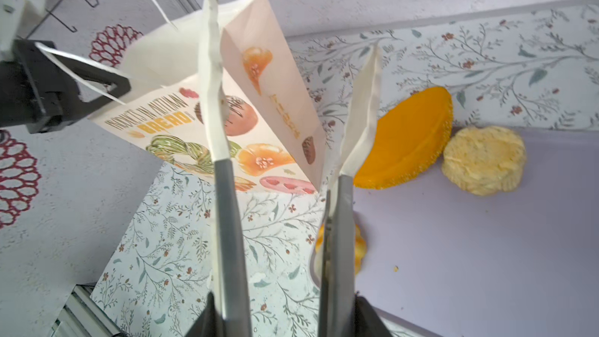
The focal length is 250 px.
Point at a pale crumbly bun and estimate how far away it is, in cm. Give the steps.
Location: (484, 154)
Edge pixels: (484, 128), (484, 195)
Apparent size = 195 - 128 = 67 px
Physical size ≈ 7.8 cm
Distance from the camera = focal length × physical size / apparent size = 250 × 7.8 / 67 = 29.1 cm
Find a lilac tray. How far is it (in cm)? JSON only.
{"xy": [524, 275], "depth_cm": 27.8}
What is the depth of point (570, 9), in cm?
38.9
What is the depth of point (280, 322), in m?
0.370
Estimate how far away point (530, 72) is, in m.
0.373
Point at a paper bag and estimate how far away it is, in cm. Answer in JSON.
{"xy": [275, 135], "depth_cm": 31.0}
